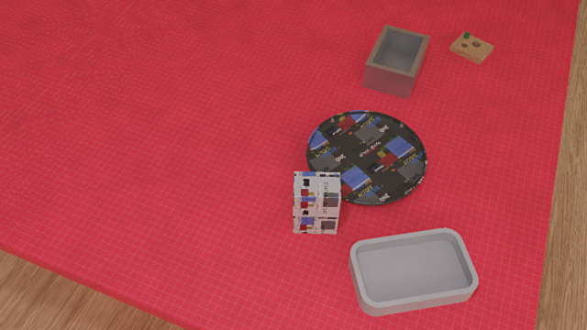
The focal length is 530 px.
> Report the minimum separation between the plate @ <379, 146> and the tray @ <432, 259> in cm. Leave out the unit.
5.8
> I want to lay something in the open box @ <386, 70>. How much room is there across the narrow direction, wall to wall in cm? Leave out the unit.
6.3
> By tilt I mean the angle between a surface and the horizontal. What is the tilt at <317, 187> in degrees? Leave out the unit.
0
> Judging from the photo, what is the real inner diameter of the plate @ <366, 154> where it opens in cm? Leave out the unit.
17.6
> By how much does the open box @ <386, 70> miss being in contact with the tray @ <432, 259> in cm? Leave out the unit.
26.5
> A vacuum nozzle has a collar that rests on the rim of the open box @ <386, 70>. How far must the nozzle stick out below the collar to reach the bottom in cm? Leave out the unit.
4.2
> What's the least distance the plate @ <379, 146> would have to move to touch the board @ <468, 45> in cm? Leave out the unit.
21.7
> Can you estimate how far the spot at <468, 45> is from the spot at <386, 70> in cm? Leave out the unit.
20.1
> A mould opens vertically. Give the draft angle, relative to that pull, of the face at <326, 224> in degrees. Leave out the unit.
0
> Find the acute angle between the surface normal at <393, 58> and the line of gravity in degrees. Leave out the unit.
0
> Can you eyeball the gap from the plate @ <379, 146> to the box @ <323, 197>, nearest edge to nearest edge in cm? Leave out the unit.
1.2
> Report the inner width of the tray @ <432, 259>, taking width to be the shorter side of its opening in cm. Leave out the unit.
8.0
